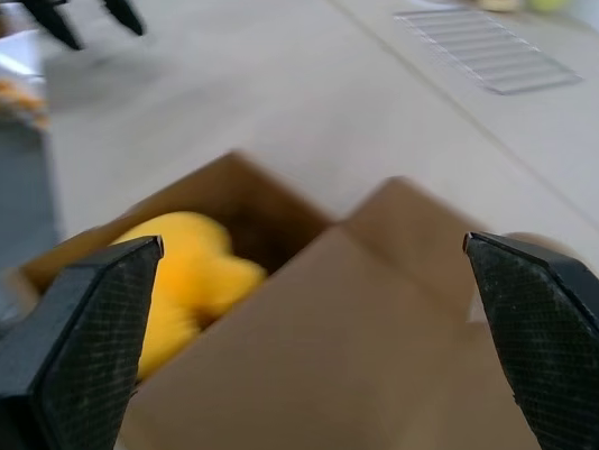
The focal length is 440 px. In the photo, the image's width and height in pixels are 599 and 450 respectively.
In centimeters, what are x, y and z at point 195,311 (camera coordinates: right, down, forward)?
(-4.8, 4.0, 20.5)

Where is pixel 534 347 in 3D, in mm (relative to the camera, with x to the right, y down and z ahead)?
(40, 21, 77)

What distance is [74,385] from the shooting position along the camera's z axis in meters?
0.06

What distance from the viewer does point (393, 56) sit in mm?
541

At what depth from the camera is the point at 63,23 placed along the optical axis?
390 mm

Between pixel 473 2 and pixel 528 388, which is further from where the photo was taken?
pixel 473 2

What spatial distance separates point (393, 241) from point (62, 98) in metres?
0.34

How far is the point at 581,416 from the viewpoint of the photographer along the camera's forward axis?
0.216ft

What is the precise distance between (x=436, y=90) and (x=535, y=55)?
21.3 cm

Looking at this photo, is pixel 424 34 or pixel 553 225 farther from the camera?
pixel 424 34

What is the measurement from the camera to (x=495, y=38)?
627mm

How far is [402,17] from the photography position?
2.089 ft

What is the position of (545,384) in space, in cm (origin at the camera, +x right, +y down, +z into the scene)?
(4.1, 2.6, 7.4)

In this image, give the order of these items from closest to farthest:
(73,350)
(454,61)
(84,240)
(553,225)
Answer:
(73,350) → (84,240) → (553,225) → (454,61)

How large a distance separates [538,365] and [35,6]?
45.9 centimetres

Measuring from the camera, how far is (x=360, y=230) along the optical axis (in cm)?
24.4

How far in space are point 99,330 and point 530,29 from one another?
2.561ft

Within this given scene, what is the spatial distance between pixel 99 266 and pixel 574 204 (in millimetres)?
410

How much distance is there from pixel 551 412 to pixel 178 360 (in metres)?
0.13

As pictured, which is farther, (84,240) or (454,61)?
(454,61)

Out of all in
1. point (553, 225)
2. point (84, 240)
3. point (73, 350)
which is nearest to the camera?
point (73, 350)

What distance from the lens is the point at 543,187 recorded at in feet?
1.29

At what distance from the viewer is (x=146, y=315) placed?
9.5 centimetres
